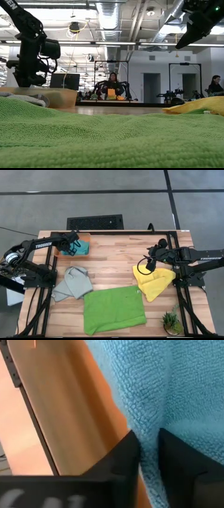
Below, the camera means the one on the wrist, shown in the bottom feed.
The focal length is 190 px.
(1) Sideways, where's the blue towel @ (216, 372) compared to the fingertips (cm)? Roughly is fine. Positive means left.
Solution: -4
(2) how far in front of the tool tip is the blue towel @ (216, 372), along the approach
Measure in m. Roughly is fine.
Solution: 0.01
